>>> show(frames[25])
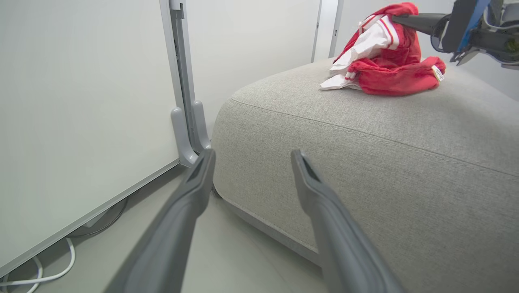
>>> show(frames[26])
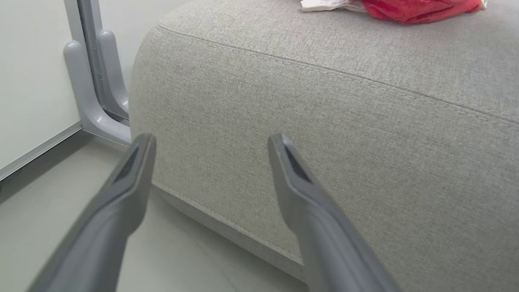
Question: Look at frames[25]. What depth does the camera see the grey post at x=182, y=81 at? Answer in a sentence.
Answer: I'd say 58.0 cm.

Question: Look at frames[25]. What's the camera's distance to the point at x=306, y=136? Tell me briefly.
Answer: Roughly 28.4 cm from the viewpoint.

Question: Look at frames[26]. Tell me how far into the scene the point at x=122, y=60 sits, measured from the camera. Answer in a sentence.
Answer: The camera is 61.5 cm from the point at x=122, y=60.

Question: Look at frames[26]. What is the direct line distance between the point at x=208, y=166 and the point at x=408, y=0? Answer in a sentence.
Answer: It comes to 25.6 cm.

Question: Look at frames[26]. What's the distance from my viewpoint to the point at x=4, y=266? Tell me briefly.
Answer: About 40.4 cm.

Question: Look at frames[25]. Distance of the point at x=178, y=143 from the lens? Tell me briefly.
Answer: Roughly 61.9 cm from the viewpoint.

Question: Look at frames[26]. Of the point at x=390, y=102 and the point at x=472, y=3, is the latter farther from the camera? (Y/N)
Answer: Y

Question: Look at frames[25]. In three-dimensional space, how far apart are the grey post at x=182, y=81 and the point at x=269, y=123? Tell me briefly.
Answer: ~38.7 cm

